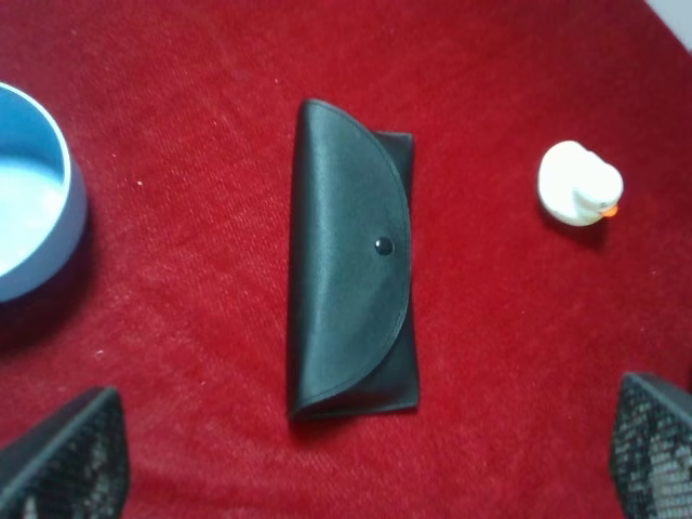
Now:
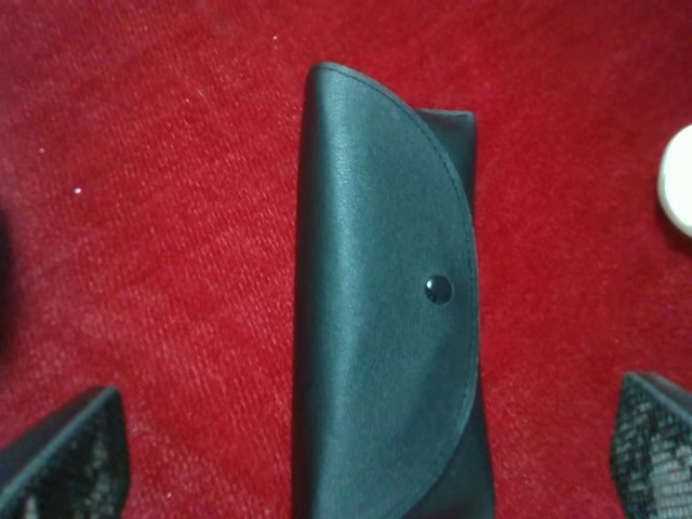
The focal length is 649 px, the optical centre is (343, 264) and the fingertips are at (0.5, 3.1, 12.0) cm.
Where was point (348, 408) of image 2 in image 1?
[323, 317]
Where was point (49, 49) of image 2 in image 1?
[117, 86]
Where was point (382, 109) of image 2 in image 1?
[348, 130]
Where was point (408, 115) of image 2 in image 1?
[365, 134]
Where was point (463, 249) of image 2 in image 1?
[401, 221]
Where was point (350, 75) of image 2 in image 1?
[328, 107]
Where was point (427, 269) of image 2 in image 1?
[377, 233]
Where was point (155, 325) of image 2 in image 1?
[193, 274]
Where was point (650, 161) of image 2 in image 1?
[533, 169]
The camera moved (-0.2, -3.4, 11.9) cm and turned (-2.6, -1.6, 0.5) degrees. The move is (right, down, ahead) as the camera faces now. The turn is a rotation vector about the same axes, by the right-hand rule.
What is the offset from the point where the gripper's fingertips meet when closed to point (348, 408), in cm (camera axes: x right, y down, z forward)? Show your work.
Same point in image 1: (323, 317)
Lens distortion: small
Without the rotation = (323, 317) rotated by (2.6, 1.6, -0.5) degrees = (341, 288)
Disparity in y = 288 - 408 = -120 px
Pixels from centre = 288 - 264 = 24 px
Depth = (focal length · move down - pixels from centre · move ahead) / disparity = (649 · (-3.4) - 24 · 11.9) / (-120) = (-2206.6 - 285.6) / (-120) = -2492.2 / (-120) = 20.8 cm
Right of the camera = (x - centre x) · depth / focal length = (348 - 343) · 20.8 / 649 = 0.2 cm
Down from the camera = (y - centre y) · depth / focal length = (408 - 264) · 20.8 / 649 = 4.6 cm
Offset = (right, down, depth) - fingertips = (0.2, 4.6, 20.8) - (0.5, 3.1, 12.0) = (-0.3, 1.5, 8.8) cm
Between the fingers? no
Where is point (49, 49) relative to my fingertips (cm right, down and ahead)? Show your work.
Same point in image 1: (117, 86)
Lens distortion: small
Without the rotation = (117, 86) rotated by (2.6, 1.6, -0.5) degrees = (133, 58)
Disparity in x = 133 - 49 = 84 px
Pixels from centre = 133 - 343 = -210 px
Depth = (focal length · move right - pixels from centre · move ahead) / disparity = (649 · (-0.2) - (-210) · 11.9) / 84 = (-129.8 - (-2499)) / 84 = 2369.2 / 84 = 28.2 cm
Right of the camera ≈ -12.6 cm
Down from the camera ≈ -9.2 cm
Offset = (right, down, depth) - fingertips = (-12.6, -9.2, 28.2) - (0.5, 3.1, 12.0) = (-13.1, -12.3, 16.2) cm
Between the fingers? no
